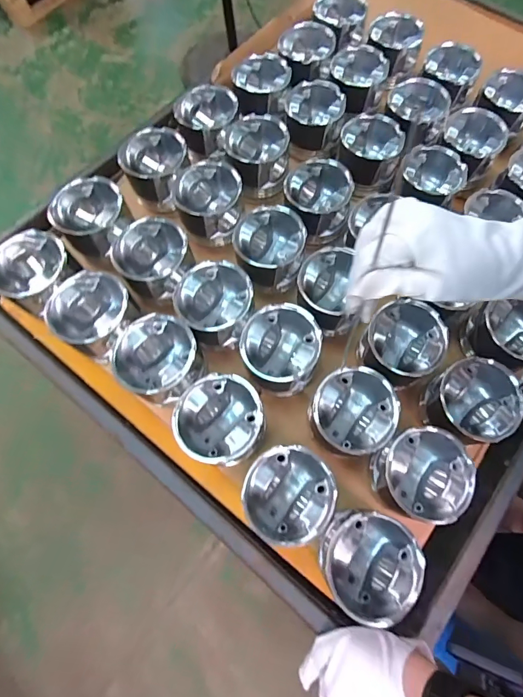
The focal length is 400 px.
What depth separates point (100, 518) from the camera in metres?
1.089

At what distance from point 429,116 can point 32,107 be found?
65.27 inches

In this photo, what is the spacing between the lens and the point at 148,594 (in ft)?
3.386

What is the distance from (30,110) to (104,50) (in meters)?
0.374

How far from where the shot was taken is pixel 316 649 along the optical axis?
0.426m

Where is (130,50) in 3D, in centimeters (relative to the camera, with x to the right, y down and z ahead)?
(-52.1, -119.9, 160.7)

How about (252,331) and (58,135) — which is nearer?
(252,331)

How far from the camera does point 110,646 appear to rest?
3.335ft

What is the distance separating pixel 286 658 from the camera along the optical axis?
1.026 metres

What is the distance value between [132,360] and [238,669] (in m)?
0.931

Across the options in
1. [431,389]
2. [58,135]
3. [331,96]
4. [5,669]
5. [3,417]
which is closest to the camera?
[431,389]

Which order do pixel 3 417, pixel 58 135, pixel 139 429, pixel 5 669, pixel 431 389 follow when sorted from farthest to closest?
pixel 58 135 → pixel 3 417 → pixel 5 669 → pixel 139 429 → pixel 431 389

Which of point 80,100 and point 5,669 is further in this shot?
point 80,100

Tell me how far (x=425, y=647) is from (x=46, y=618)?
0.963 meters

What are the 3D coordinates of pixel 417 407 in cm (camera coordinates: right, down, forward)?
(20.0, 7.5, 50.4)

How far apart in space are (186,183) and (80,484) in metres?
0.896

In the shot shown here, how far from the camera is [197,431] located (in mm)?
473

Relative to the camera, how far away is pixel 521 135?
642 mm

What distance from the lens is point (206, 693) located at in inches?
39.59

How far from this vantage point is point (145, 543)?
1.077 m

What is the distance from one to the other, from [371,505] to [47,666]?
3.240ft

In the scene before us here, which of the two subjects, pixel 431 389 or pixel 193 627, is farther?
pixel 193 627

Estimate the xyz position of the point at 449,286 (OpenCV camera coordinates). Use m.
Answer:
(0.134, -0.044, 0.274)
